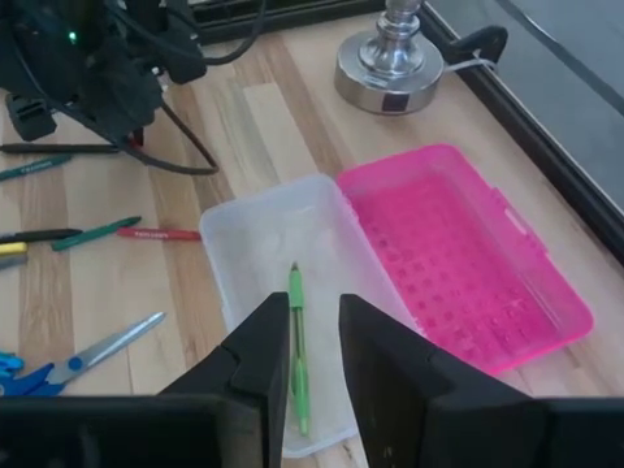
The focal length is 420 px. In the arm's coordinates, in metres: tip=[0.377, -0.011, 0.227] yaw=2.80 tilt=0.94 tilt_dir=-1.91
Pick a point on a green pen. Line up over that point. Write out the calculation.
Green pen: pixel (107, 229)
Going straight down, the gripper lands at: (291, 441)
Error right in the picture: about -0.175 m
Error up in the picture: about 0.188 m
Picture right, in the arm's axes = (cos(yaw), sin(yaw)) = (cos(2.80), sin(2.80)) = (-0.942, 0.335)
Picture up, in the arm's axes = (-sin(yaw), cos(yaw)) = (-0.335, -0.942)
Move = error right * picture right + error up * picture up = -0.175 * (-0.942, 0.335) + 0.188 * (-0.335, -0.942) = (0.102, -0.236) m
Goal = tip + move = (0.377, -0.011) + (0.102, -0.236) = (0.479, -0.247) m
Distance to move = sqrt(0.102^2 + (-0.236)^2) = 0.257 m
Lined up before moving (within 0.02 m)? 0.257 >= 0.02, so no
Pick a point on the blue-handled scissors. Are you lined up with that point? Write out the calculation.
Blue-handled scissors: pixel (43, 382)
Going straight down, the gripper lands at: (291, 441)
Error right in the picture: about -0.194 m
Error up in the picture: about 0.042 m
Picture right, in the arm's axes = (cos(yaw), sin(yaw)) = (cos(2.80), sin(2.80)) = (-0.942, 0.335)
Picture up, in the arm's axes = (-sin(yaw), cos(yaw)) = (-0.335, -0.942)
Move = error right * picture right + error up * picture up = -0.194 * (-0.942, 0.335) + 0.042 * (-0.335, -0.942) = (0.169, -0.105) m
Goal = tip + move = (0.377, -0.011) + (0.169, -0.105) = (0.546, -0.116) m
Distance to move = sqrt(0.169^2 + (-0.105)^2) = 0.199 m
Lined up (within 0.02 m)? 0.199 >= 0.02, so no
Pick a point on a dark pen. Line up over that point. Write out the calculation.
Dark pen: pixel (52, 234)
Going straight down, the gripper lands at: (291, 441)
Error right in the picture: about -0.227 m
Error up in the picture: about 0.182 m
Picture right, in the arm's axes = (cos(yaw), sin(yaw)) = (cos(2.80), sin(2.80)) = (-0.942, 0.335)
Picture up, in the arm's axes = (-sin(yaw), cos(yaw)) = (-0.335, -0.942)
Move = error right * picture right + error up * picture up = -0.227 * (-0.942, 0.335) + 0.182 * (-0.335, -0.942) = (0.153, -0.247) m
Goal = tip + move = (0.377, -0.011) + (0.153, -0.247) = (0.530, -0.258) m
Distance to move = sqrt(0.153^2 + (-0.247)^2) = 0.291 m
Lined up before moving (within 0.02 m)? 0.291 >= 0.02, so no
